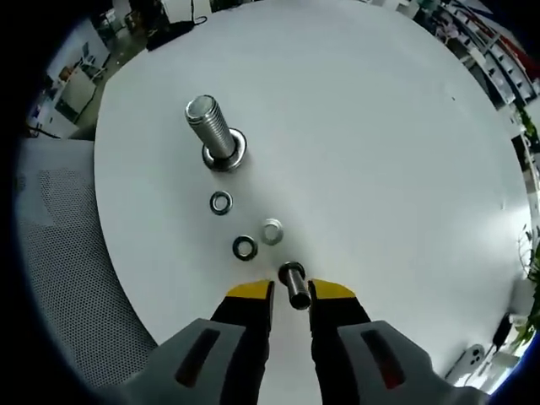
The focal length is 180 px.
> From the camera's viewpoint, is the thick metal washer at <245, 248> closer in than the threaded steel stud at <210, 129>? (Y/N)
N
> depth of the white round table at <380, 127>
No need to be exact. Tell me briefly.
Approximately 16 centimetres.
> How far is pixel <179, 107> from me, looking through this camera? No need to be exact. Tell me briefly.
Approximately 15 centimetres.
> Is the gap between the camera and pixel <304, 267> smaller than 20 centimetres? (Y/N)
Y
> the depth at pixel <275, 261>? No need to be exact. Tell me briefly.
13 centimetres from the camera.
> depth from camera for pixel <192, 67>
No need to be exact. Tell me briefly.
That's 17 centimetres.
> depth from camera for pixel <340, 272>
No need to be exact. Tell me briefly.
Close to 13 centimetres.
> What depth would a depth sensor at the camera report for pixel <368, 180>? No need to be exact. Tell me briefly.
The depth is 14 centimetres.
